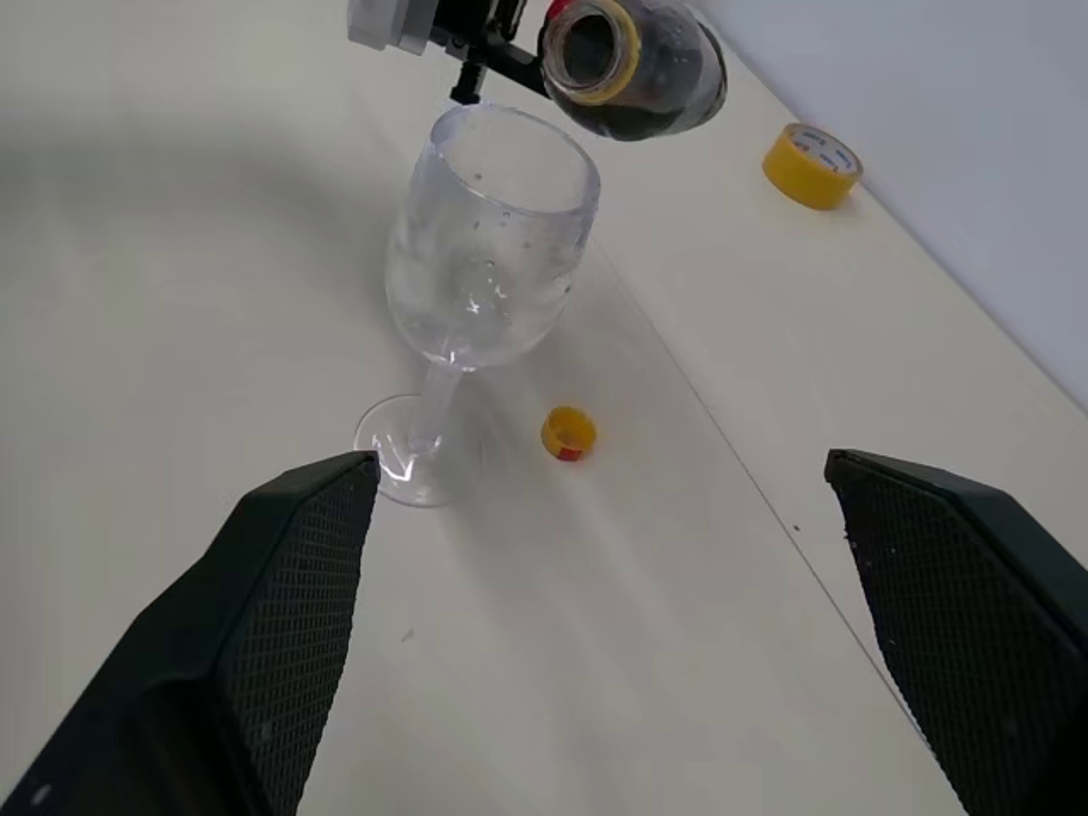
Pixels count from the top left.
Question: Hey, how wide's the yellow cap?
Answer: It's about 0.030 m across.

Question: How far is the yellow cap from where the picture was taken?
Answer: It's about 0.369 m away.

